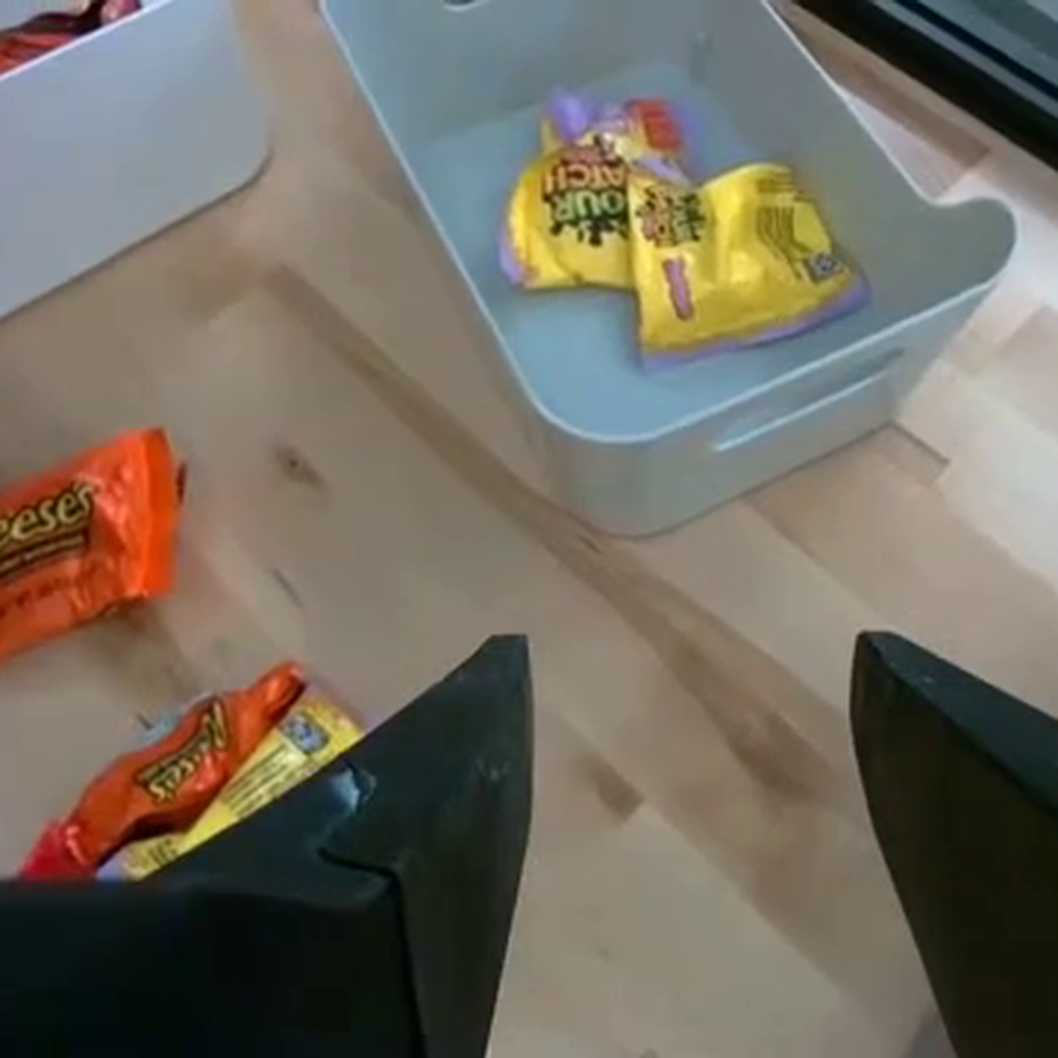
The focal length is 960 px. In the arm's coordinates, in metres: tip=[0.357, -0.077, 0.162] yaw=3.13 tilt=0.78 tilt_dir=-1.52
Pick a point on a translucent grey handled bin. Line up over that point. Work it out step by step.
Translucent grey handled bin: at (668, 439)
Going straight down, the gripper lands at: (703, 846)
Offset right in the picture ≈ -0.006 m
Offset up in the picture ≈ 0.084 m
Picture right, in the arm's axes = (cos(yaw), sin(yaw)) = (cos(3.13), sin(3.13)) = (-1.000, 0.012)
Picture up, in the arm's axes = (-sin(yaw), cos(yaw)) = (-0.012, -1.000)
Move = offset right · picture right + offset up · picture up = -0.006 · (-1.000, 0.012) + 0.084 · (-0.012, -1.000) = (0.005, -0.084) m
Target = tip + move = (0.357, -0.077) + (0.005, -0.084) = (0.362, -0.161) m
Length of the move = √(0.005² + (-0.084)²) = 0.084 m
Already lined up (within 0.02 m)? 0.084 ≥ 0.02, so no
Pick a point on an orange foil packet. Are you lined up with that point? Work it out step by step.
Orange foil packet: at (54, 553)
Going straight down, the gripper lands at: (703, 846)
Offset right in the picture ≈ -0.188 m
Offset up in the picture ≈ 0.079 m
Picture right, in the arm's axes = (cos(yaw), sin(yaw)) = (cos(3.13), sin(3.13)) = (-1.000, 0.012)
Picture up, in the arm's axes = (-sin(yaw), cos(yaw)) = (-0.012, -1.000)
Move = offset right · picture right + offset up · picture up = -0.188 · (-1.000, 0.012) + 0.079 · (-0.012, -1.000) = (0.187, -0.081) m
Target = tip + move = (0.357, -0.077) + (0.187, -0.081) = (0.544, -0.158) m
Length of the move = √(0.187² + (-0.081)²) = 0.204 m
Lined up (within 0.02 m)? 0.204 ≥ 0.02, so no
